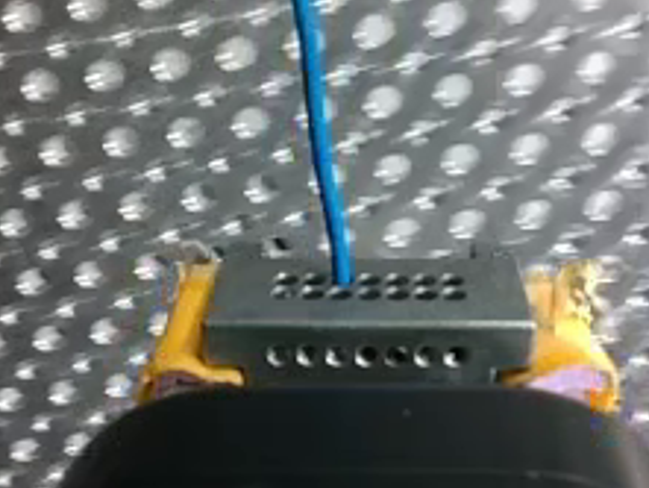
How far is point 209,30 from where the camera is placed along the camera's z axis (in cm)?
25.5

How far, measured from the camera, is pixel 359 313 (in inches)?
4.58

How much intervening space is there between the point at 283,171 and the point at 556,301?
151 millimetres

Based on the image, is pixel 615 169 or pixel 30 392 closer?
pixel 615 169

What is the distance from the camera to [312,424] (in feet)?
0.273

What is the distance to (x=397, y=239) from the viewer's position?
268 mm

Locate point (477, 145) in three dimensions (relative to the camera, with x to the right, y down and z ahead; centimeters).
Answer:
(4.5, -2.9, 25.6)

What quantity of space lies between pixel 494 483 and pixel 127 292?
0.226 meters

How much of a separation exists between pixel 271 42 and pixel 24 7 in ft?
0.237

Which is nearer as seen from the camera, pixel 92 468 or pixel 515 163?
pixel 92 468

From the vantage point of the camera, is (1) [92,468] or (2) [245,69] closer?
(1) [92,468]

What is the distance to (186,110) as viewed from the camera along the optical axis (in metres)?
0.264

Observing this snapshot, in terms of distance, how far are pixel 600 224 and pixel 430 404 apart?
0.622 ft

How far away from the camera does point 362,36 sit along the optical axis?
249 millimetres

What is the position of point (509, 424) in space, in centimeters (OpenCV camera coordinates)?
(1.7, 1.7, 8.2)

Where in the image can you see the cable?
[318, 104]

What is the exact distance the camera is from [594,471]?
7.7 centimetres

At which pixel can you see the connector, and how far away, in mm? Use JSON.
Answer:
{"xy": [362, 283], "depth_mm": 124}

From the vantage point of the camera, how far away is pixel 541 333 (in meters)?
0.121
